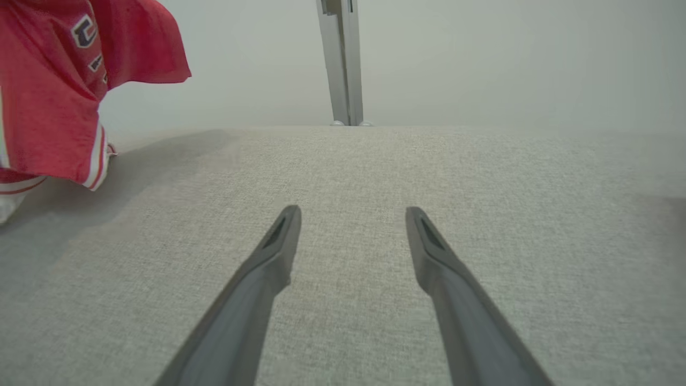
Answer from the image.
Straight-line distance, the grey post at column 340, row 59 to the garment at column 47, row 96 in centimetres?
Answer:
48.6 cm
Straight-line distance, point column 48, row 138 to point column 164, row 150 in centimetres?
Answer:
13.8 cm
Straight-line distance, point column 215, row 321 to point column 469, row 298 in centimetres?
Answer:
6.2 cm
